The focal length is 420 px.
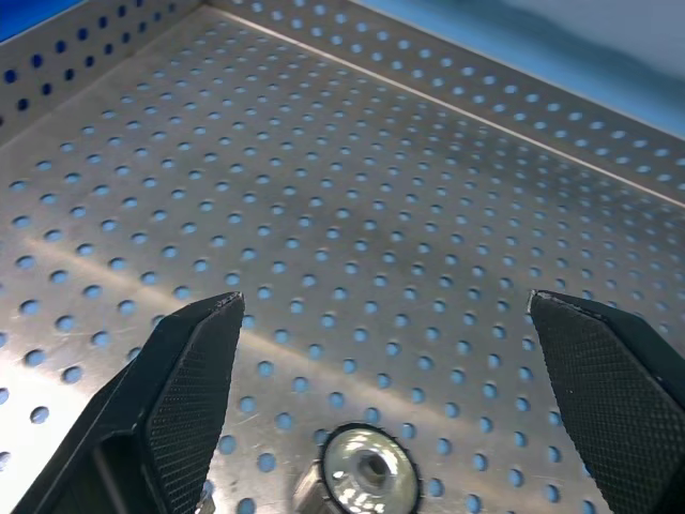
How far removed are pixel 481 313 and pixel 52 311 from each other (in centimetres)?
19.8

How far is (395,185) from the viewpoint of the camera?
260 mm

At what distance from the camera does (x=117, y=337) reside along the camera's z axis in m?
0.169

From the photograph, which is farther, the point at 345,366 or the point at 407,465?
the point at 345,366

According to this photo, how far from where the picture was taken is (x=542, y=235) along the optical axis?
0.268 metres

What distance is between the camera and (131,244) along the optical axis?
7.62 inches

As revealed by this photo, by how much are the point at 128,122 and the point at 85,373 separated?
0.144m

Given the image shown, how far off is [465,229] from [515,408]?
0.105m

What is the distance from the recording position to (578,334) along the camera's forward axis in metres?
0.083

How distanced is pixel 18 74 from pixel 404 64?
0.802 ft

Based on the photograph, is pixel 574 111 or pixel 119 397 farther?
pixel 574 111

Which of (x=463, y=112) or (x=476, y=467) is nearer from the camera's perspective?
(x=476, y=467)

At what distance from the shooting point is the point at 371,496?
0.422ft

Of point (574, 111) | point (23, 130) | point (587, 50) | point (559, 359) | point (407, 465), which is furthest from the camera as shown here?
point (587, 50)

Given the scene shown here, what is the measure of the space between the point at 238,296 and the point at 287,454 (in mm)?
90

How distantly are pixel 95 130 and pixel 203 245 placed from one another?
0.309ft

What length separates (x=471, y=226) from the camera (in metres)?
0.256

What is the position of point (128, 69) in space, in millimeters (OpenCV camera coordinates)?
(-129, -116, 261)

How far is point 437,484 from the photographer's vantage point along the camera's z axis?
0.168m

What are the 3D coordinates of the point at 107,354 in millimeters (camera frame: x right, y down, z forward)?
(-90, 40, 165)

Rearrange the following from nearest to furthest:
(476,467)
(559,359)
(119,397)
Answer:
(119,397)
(559,359)
(476,467)

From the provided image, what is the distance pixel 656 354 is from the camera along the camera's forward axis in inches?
2.65

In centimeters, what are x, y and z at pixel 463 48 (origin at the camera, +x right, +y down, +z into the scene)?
(9.2, -14.8, 30.1)
